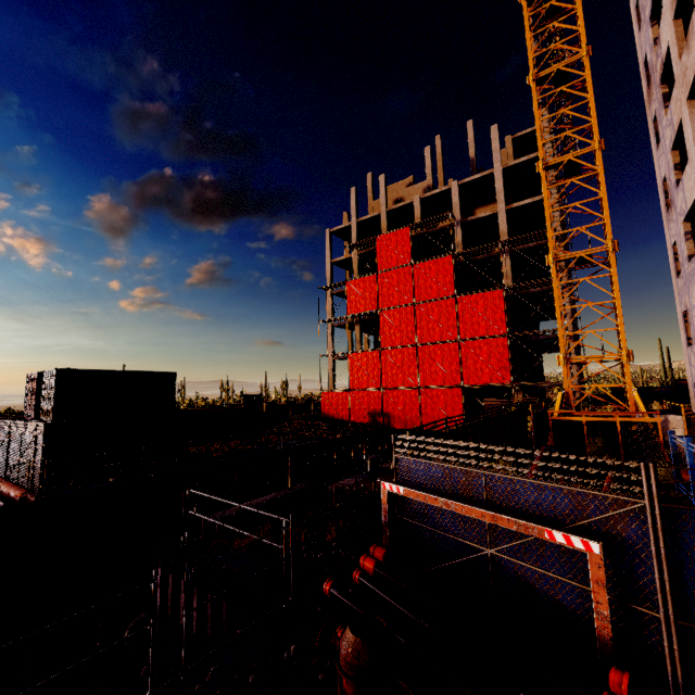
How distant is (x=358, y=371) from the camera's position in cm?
3641

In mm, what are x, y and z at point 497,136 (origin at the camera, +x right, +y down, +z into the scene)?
(13877, -19488, 32062)

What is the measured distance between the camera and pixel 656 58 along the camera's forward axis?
1895cm

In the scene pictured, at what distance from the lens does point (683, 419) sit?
13203 millimetres

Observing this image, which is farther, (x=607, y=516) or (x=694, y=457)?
(x=694, y=457)

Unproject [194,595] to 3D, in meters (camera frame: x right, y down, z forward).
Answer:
(-3.19, 5.19, 7.26)

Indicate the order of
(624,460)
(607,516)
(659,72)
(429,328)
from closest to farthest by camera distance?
(607,516) < (624,460) < (659,72) < (429,328)

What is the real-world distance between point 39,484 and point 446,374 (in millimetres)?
27258

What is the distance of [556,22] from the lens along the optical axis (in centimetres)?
1800

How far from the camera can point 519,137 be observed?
3925 centimetres

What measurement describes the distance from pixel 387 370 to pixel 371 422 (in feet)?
18.0

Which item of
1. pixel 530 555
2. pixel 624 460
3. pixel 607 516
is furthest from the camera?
pixel 624 460

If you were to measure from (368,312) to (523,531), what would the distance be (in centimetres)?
3238

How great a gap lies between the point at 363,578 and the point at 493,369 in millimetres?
25570

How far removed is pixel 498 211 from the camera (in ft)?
103

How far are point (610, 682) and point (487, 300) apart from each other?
28544mm

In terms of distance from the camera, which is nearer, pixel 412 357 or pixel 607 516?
pixel 607 516

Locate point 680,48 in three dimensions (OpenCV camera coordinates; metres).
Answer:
(14.78, -13.28, 15.43)

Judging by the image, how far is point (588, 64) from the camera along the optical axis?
1697 centimetres

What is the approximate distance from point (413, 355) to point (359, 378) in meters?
6.41

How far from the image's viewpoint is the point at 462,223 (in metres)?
33.8

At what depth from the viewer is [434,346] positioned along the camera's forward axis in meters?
31.8

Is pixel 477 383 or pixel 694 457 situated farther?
pixel 477 383
